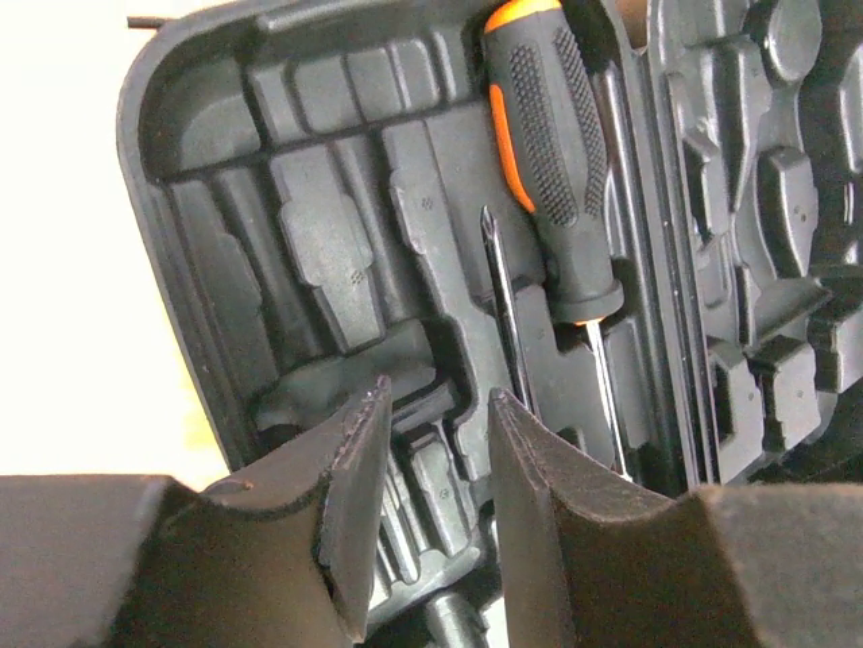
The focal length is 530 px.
Would the fingertips stop short of the big screwdriver @ (544, 107) with the gripper advancing 9.8 cm? (Y/N)
Answer: N
Of the thin steel shaft @ (595, 334) and the thin screwdriver @ (504, 300), which one is farther from the gripper's fingertips?
Answer: the thin steel shaft
In the camera view, which horizontal direction from the gripper is the big screwdriver @ (544, 107) in?
Answer: right
